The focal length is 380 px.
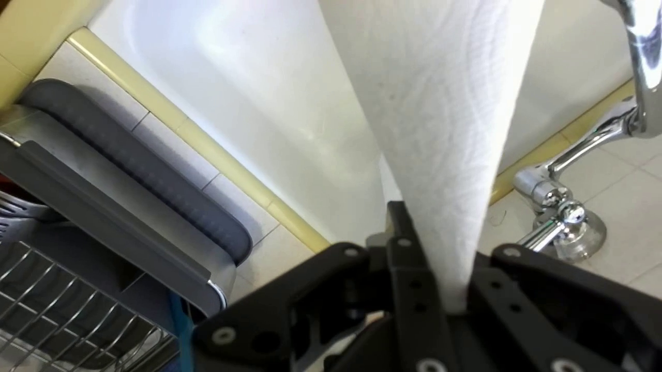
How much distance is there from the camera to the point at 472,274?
0.10 m

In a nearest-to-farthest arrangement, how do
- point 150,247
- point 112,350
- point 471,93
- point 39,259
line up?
point 471,93 → point 150,247 → point 39,259 → point 112,350

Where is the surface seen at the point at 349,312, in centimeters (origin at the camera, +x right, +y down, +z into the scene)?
(0.5, 4.1, 12.3)

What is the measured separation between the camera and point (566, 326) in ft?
0.35

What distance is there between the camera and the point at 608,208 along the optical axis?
0.41 meters

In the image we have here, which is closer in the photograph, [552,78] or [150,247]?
[150,247]

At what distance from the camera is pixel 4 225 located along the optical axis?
30.8cm

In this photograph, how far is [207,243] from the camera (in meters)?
0.46

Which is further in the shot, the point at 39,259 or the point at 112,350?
the point at 112,350

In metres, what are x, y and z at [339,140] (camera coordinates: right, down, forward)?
(0.008, -0.069, 0.558)

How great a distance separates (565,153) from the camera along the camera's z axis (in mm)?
369

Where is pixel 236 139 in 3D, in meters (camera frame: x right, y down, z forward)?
(-0.128, -0.063, 0.501)

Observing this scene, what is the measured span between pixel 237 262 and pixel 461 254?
42.2 centimetres

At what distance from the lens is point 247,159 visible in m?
0.51

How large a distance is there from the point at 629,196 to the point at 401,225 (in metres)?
0.40

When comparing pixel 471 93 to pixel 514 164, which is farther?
pixel 514 164

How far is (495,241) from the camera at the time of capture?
0.49 m

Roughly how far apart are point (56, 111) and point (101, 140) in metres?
0.05

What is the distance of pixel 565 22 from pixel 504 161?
185mm

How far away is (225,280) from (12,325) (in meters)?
0.32

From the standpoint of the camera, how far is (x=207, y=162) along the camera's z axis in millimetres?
483

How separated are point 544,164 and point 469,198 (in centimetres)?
31.3

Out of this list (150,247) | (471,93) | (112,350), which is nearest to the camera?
(471,93)
